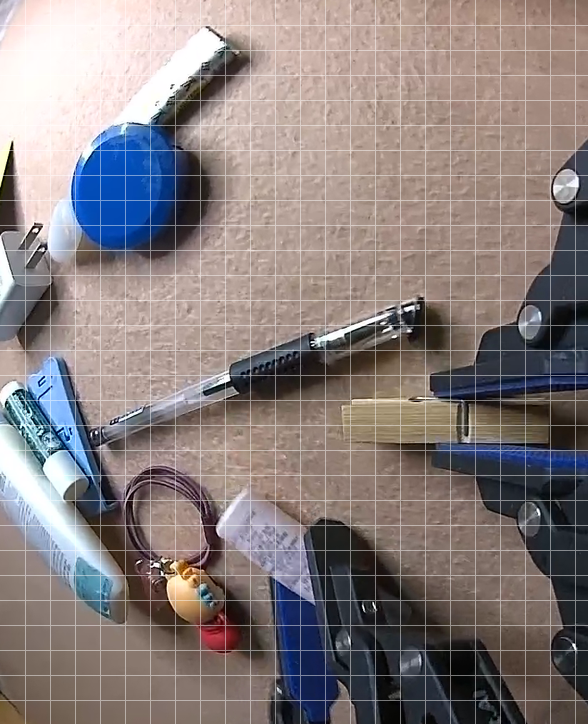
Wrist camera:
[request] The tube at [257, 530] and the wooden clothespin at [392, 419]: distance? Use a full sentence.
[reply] distance from the tube at [257, 530] to the wooden clothespin at [392, 419] is roughly 5.8 centimeters
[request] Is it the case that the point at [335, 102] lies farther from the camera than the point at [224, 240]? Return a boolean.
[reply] false
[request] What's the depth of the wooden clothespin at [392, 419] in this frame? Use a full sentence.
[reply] The wooden clothespin at [392, 419] sits 12.0 centimeters from the camera.
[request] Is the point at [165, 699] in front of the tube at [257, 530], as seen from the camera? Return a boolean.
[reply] false
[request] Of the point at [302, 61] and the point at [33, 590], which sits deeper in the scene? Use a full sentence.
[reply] In this photo, of the point at [302, 61] and the point at [33, 590], the more distant one is the point at [33, 590].
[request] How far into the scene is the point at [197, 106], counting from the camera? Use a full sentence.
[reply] The distance from the camera to the point at [197, 106] is 15.1 centimeters.
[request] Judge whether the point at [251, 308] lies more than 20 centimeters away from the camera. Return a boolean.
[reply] false
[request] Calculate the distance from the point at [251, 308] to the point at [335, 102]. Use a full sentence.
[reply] The point at [251, 308] and the point at [335, 102] are 7.7 centimeters apart.
